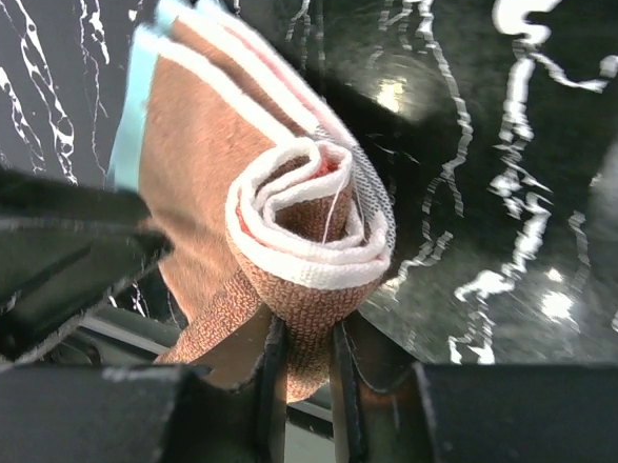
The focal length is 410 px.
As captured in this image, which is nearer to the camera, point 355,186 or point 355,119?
point 355,186

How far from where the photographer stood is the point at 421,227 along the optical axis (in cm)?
17.4

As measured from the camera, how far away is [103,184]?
27.9 centimetres

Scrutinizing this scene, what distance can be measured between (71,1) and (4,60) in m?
0.094

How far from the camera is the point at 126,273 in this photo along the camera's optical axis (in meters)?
0.190

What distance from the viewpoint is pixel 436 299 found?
0.594ft

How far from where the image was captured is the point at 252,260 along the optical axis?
0.330 feet

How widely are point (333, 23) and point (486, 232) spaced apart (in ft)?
0.338

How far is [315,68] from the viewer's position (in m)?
0.176

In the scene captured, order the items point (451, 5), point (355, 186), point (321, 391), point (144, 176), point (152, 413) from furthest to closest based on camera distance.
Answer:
point (321, 391) → point (144, 176) → point (451, 5) → point (355, 186) → point (152, 413)

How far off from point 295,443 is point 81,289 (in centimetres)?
16.5

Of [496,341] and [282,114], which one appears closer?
[282,114]

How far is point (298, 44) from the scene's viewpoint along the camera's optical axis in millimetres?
176

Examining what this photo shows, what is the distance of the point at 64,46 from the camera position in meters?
0.255

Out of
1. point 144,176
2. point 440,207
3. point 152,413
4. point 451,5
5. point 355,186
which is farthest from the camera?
point 144,176

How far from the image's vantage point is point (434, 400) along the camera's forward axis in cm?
3.2

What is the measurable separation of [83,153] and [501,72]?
0.849 ft

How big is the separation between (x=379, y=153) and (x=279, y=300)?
3.70 inches

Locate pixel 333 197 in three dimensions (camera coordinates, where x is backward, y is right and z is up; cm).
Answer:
(-11.2, 0.7, 0.9)

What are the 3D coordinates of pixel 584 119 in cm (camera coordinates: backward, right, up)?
(-13.3, 9.0, 3.7)

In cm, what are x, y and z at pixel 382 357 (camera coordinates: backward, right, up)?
(-8.2, 1.5, -2.5)

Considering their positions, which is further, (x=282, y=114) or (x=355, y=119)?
(x=355, y=119)

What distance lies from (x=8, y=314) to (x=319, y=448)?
0.606ft
